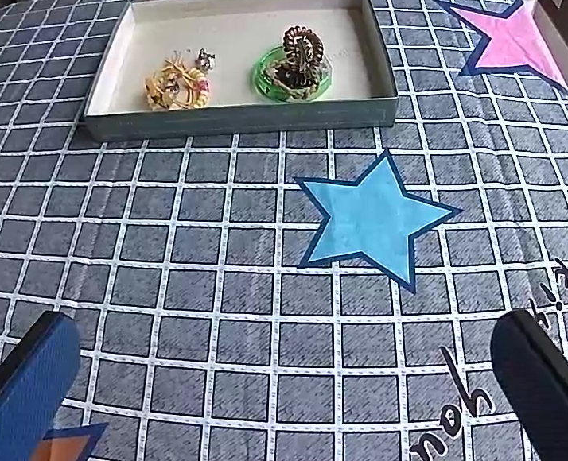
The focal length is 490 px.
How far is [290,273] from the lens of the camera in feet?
1.211

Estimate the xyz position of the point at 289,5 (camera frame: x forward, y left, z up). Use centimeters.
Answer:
(54.9, -0.7, 27.1)

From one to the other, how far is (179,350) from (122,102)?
27.5 cm

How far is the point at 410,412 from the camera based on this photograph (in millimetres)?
307

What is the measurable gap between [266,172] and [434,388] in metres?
0.226

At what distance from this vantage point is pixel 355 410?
1.020ft

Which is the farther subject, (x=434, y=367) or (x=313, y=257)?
(x=313, y=257)

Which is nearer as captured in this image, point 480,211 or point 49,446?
point 49,446

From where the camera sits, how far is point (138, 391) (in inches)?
12.68

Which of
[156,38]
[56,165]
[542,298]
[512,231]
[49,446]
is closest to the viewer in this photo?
[49,446]

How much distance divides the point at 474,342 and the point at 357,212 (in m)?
0.140

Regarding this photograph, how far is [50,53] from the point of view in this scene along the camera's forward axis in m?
0.542

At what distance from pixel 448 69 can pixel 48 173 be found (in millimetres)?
427

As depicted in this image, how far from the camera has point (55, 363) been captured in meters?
0.100

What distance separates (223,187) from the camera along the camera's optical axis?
0.416 m

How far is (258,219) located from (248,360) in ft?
0.387

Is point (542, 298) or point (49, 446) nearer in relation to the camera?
point (49, 446)

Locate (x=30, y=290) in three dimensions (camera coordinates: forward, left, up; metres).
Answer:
(0.365, 0.208, -0.054)

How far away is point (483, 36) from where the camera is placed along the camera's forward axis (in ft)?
1.713

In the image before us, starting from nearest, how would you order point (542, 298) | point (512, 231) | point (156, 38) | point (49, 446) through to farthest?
point (49, 446) < point (542, 298) < point (512, 231) < point (156, 38)

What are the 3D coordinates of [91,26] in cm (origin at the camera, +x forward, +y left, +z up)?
(56.7, 25.4, 26.2)

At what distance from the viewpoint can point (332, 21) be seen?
537 mm

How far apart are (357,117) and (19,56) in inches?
17.54
